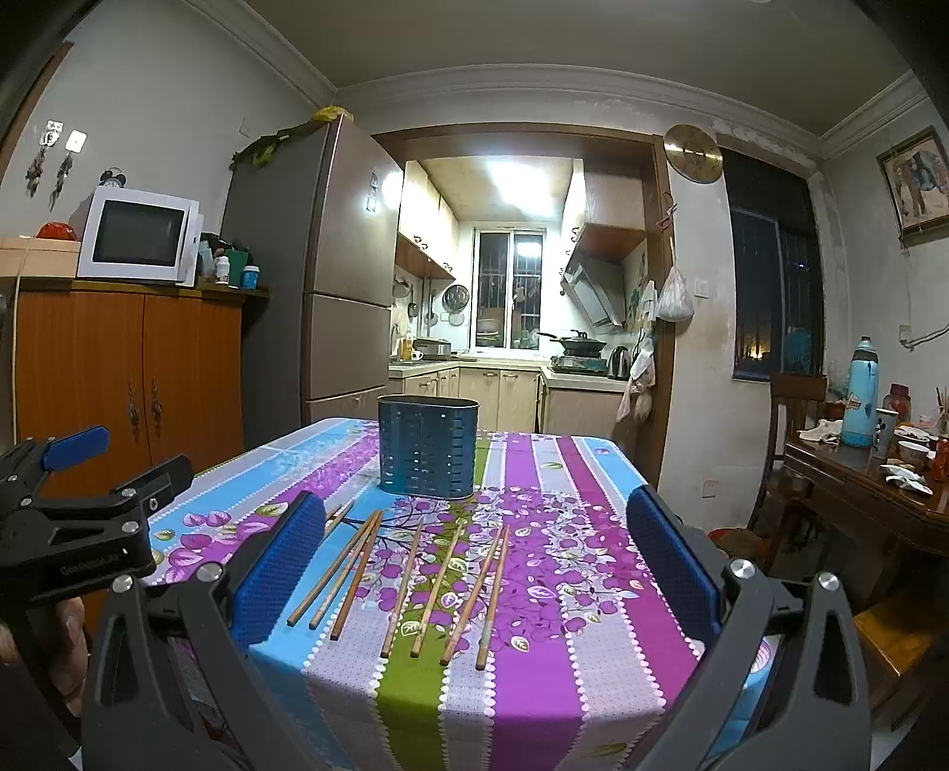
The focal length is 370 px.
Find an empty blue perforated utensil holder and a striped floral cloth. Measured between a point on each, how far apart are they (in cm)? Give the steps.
Empty blue perforated utensil holder: at (427, 447), depth ≈ 50.8 cm
Striped floral cloth: at (593, 534), depth ≈ 41.9 cm
Difference across the image ≈ 23.8 cm
Depth difference = 50.8 − 41.9 = 8.9 cm
Distance = √(difference across the image² + depth difference²) = √(23.8² + 8.9²) = 25.4 cm
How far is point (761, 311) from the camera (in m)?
1.47
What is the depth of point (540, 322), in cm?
386.6
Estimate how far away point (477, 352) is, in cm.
392.8
